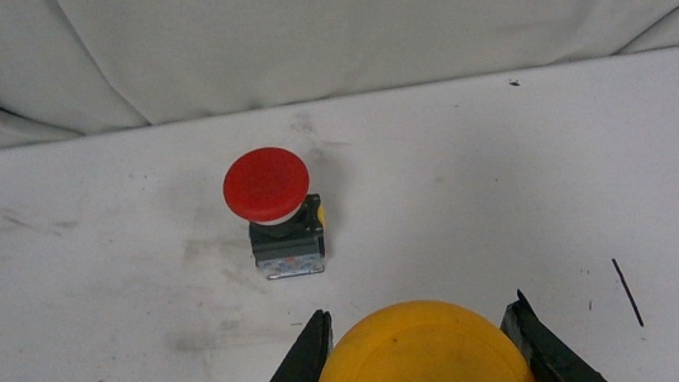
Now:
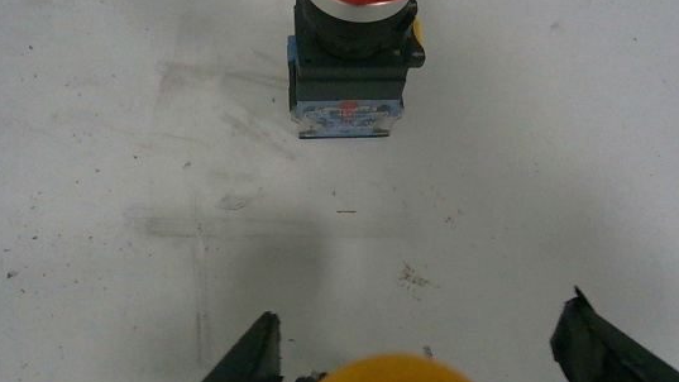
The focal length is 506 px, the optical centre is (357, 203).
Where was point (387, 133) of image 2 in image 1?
[321, 269]
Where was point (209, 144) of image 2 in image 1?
[213, 289]
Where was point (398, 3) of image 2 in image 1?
[291, 212]
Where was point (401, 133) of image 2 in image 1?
[331, 268]
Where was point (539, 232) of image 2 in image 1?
hidden
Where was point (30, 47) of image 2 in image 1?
[110, 240]
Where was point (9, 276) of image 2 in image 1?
out of view
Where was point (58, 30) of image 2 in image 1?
[125, 228]
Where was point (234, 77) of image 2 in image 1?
[228, 244]
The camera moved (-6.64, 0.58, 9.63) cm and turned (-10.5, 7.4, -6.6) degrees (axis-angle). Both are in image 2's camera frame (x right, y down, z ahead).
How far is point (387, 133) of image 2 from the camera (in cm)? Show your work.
Same point in image 1: (321, 269)
Lens distortion: small
With the camera's turn undone = (321, 269) rotated by (10.5, -7.4, 6.6) degrees = (253, 168)
Shift in x = 253 - 387 = -134 px
Pixels from centre = 253 - 357 = -104 px
Depth = (focal length · move right - pixels from centre · move ahead) / shift = (506 · (-6.64) - (-104) · 9.63) / (-134) = (-3359.84 - (-1001.52)) / (-134) = -2358.32 / (-134) = 17.6 cm
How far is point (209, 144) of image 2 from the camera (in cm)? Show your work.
Same point in image 1: (213, 289)
Lens distortion: small
With the camera's turn undone = (213, 289) rotated by (10.5, -7.4, 6.6) degrees = (137, 176)
Shift in x = 137 - 209 = -72 px
Pixels from centre = 137 - 357 = -220 px
Depth = (focal length · move right - pixels from centre · move ahead) / shift = (506 · (-6.64) - (-220) · 9.63) / (-72) = (-3359.84 - (-2118.6)) / (-72) = -1241.24 / (-72) = 17.2 cm
